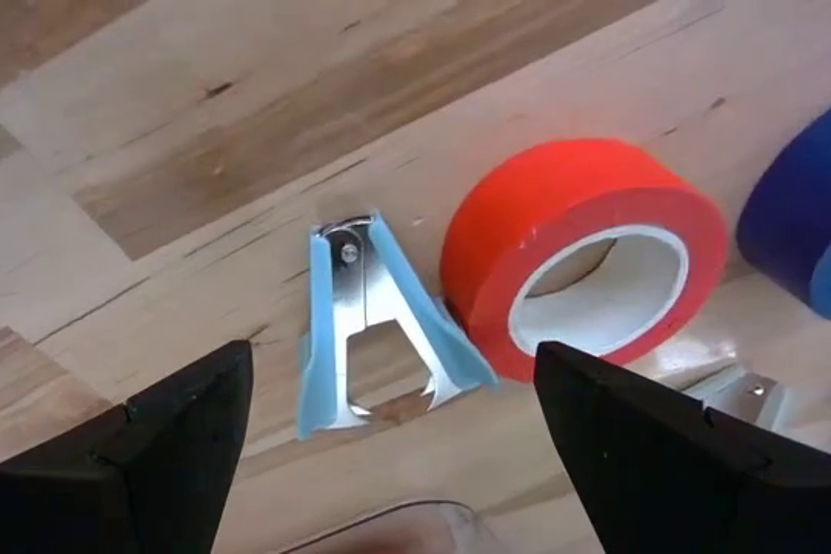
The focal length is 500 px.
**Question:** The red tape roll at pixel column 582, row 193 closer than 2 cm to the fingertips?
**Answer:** nope

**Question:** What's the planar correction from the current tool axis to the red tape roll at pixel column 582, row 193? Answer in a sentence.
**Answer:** The sideways and vertical offset from the gripper's axis to the red tape roll at pixel column 582, row 193 is 3.9 cm to the right and 3.7 cm up.

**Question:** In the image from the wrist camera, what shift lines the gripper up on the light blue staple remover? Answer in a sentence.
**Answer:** The alignment correction needed for the light blue staple remover in the gripper frame is 0.5 cm to the left and 1.0 cm up.

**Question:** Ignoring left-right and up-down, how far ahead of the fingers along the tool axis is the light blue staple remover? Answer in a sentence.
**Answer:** Depth-wise, along the approach, the light blue staple remover lies in front of the fingers by 2.2 cm.

